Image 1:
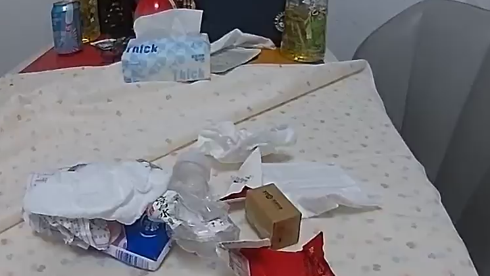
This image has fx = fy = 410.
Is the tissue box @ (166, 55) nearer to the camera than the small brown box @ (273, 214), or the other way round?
The small brown box.
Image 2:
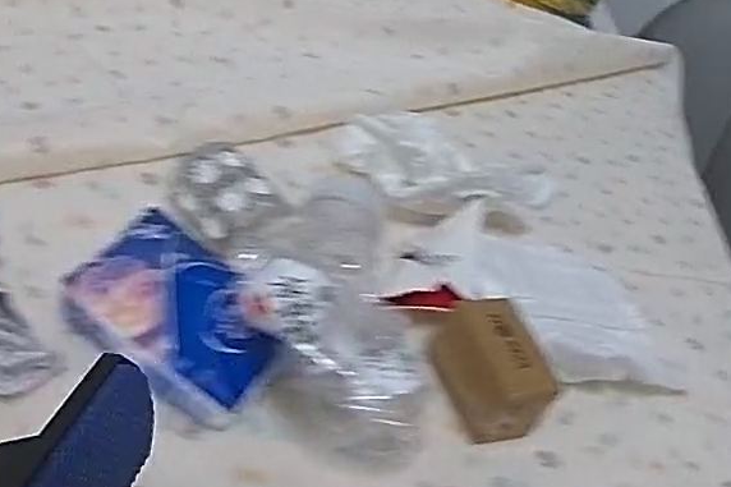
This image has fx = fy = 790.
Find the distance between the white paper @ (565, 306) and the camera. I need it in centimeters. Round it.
About 35 cm.
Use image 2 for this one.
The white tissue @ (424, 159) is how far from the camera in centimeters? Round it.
About 36 cm.
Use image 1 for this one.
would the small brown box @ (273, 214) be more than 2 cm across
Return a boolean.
True
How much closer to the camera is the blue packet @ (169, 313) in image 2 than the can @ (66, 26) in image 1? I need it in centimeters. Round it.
46 cm.
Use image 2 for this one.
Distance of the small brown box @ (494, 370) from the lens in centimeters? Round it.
About 27 cm.
